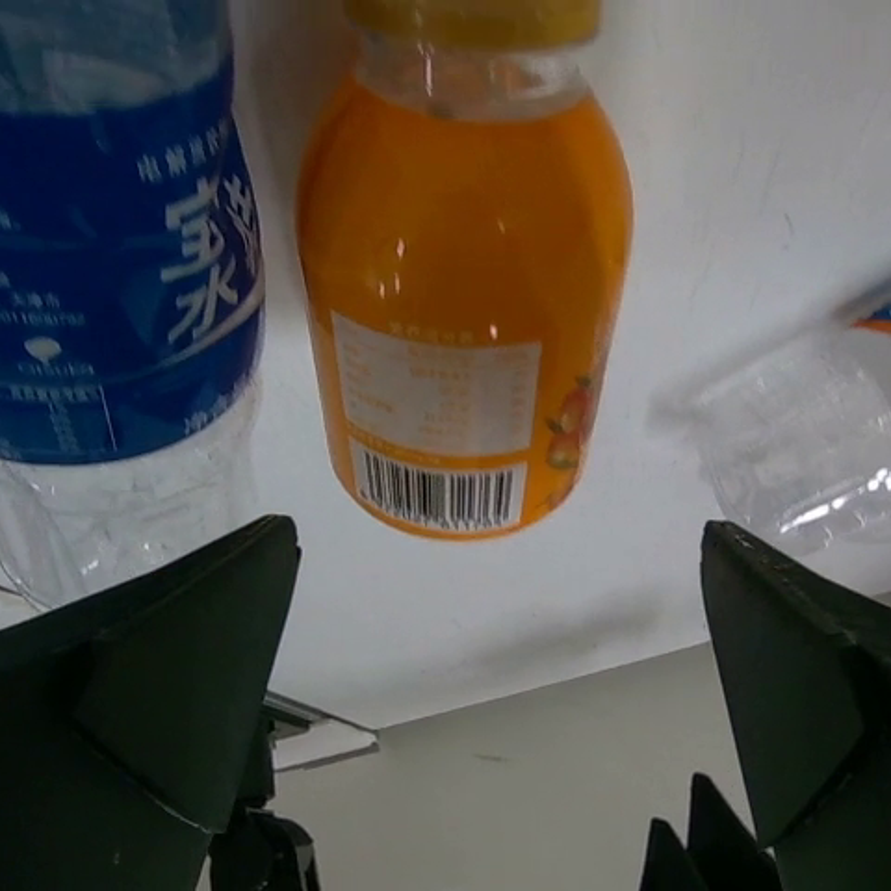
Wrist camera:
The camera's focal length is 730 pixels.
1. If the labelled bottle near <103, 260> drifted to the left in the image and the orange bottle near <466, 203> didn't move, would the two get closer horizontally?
no
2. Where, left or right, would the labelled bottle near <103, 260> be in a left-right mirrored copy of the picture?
right
